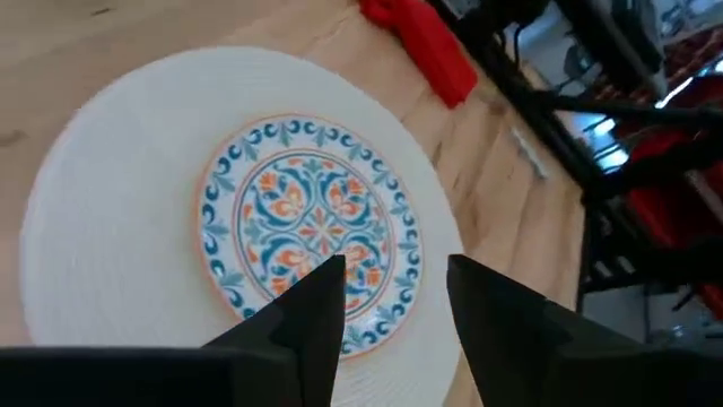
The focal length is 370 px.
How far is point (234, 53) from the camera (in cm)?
33.1
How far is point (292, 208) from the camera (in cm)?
30.1
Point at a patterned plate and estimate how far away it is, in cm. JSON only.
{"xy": [302, 202], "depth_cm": 30.9}
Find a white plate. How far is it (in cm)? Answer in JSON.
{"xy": [119, 292], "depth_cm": 21.9}
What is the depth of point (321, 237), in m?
0.308
